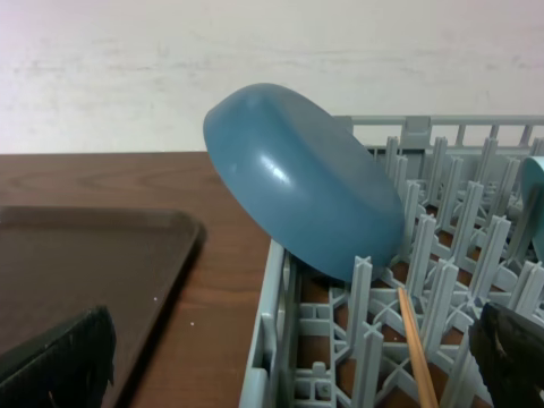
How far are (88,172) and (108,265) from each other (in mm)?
250

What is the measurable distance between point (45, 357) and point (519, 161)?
1.346 ft

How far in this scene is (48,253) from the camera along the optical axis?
404 millimetres

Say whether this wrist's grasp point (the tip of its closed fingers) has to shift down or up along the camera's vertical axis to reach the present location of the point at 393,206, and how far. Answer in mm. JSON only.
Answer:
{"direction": "up", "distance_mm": 32}

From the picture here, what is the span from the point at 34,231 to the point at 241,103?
33.3 cm

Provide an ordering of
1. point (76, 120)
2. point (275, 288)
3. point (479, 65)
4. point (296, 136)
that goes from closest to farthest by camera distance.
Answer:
point (275, 288) < point (296, 136) < point (479, 65) < point (76, 120)

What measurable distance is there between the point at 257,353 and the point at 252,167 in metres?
0.110

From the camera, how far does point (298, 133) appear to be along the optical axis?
24.9cm

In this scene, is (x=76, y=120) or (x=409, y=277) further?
(x=76, y=120)

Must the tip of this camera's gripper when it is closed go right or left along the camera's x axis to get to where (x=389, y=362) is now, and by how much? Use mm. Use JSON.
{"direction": "right", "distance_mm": 77}

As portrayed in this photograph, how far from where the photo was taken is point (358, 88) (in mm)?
539

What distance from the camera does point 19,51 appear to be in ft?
1.848

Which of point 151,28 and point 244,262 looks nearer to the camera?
point 244,262

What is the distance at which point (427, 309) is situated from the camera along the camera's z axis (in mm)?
246

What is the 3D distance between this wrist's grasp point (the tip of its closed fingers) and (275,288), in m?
0.110

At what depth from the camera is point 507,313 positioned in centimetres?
8.2

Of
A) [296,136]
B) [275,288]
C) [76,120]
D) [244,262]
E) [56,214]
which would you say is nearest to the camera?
[275,288]

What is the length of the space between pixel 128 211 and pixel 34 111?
31.4 centimetres

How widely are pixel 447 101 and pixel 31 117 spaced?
66.1 centimetres

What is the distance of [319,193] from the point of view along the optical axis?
9.21 inches

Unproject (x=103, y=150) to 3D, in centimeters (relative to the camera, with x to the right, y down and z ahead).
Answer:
(-28.5, -9.2, 63.5)

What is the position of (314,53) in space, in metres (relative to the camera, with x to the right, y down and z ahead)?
(0.061, -0.214, 0.521)

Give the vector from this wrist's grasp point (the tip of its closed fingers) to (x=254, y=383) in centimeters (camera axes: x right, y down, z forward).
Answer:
(-1.1, 4.1, 6.0)

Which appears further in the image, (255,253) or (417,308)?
(255,253)

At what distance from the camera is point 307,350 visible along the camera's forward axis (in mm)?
276

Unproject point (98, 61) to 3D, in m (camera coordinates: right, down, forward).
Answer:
(-0.260, -0.213, 0.559)

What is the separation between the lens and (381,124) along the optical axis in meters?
0.414
